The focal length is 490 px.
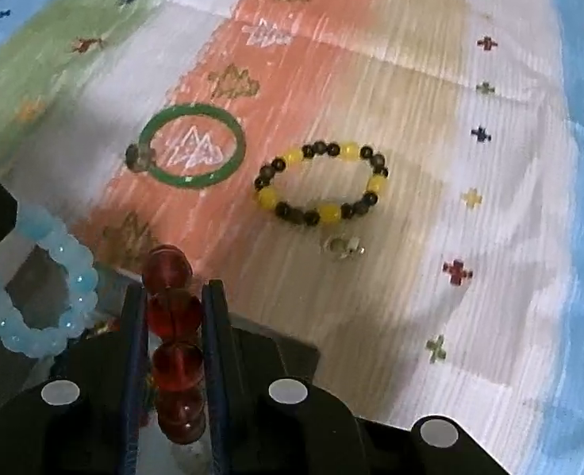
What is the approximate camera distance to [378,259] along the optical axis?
290 millimetres

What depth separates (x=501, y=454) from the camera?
231mm

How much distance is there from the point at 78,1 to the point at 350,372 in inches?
16.35

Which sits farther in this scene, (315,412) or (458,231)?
(458,231)

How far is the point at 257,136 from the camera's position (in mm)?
334

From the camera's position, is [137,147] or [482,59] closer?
[137,147]

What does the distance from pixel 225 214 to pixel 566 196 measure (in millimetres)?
247

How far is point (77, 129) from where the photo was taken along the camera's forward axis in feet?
1.063

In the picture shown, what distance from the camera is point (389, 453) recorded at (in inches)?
3.09

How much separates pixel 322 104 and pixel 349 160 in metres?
0.054

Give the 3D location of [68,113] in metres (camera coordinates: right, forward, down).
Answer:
(-0.166, 0.331, -0.092)

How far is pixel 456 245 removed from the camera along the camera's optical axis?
0.299 m

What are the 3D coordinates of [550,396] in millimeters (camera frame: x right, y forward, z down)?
(155, 248, 94)

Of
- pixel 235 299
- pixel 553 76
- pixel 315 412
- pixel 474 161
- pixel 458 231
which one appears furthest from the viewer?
pixel 553 76

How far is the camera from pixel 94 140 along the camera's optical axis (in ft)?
1.051

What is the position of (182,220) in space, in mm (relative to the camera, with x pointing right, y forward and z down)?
(-67, 295, -10)

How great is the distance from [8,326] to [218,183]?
7.43 inches

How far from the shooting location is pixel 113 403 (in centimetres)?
7.7

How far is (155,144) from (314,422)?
0.924 ft

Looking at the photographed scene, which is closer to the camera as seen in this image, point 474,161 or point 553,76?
point 474,161

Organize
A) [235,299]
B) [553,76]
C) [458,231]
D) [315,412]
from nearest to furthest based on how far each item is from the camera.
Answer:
[315,412] < [235,299] < [458,231] < [553,76]

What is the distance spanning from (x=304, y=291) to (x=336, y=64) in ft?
0.640

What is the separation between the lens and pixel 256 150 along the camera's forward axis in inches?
12.87
